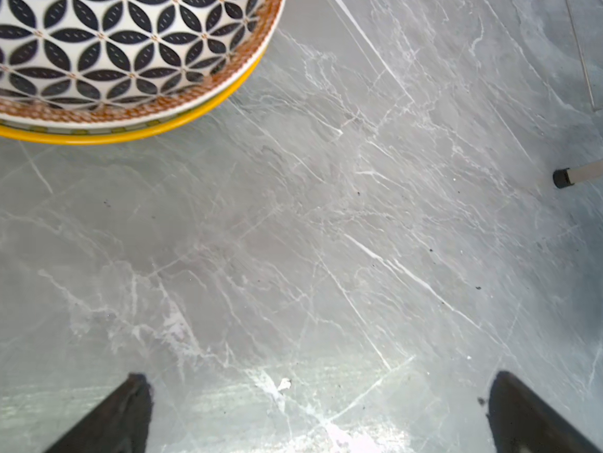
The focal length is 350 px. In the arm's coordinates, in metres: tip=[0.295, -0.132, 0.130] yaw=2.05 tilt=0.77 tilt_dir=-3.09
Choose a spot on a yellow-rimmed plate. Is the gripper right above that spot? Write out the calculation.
Yellow-rimmed plate: at (95, 136)
Going straight down, the gripper lands at: (248, 331)
Offset right in the image ≈ -0.079 m
Offset up in the image ≈ 0.086 m
Image right, in the arm's axes = (cos(yaw), sin(yaw)) = (cos(2.05), sin(2.05)) = (-0.461, 0.887)
Image up, in the arm's axes = (-sin(yaw), cos(yaw)) = (-0.887, -0.461)
Move = offset right × image right + offset up × image up = -0.079 × (-0.461, 0.887) + 0.086 × (-0.887, -0.461) = (-0.040, -0.110) m
Target = tip + move = (0.295, -0.132) + (-0.040, -0.110) = (0.255, -0.242) m
Length of the move = √((-0.040)² + (-0.110)²) = 0.117 m
Lined up (within 0.02 m)? 0.117 ≥ 0.02, so no
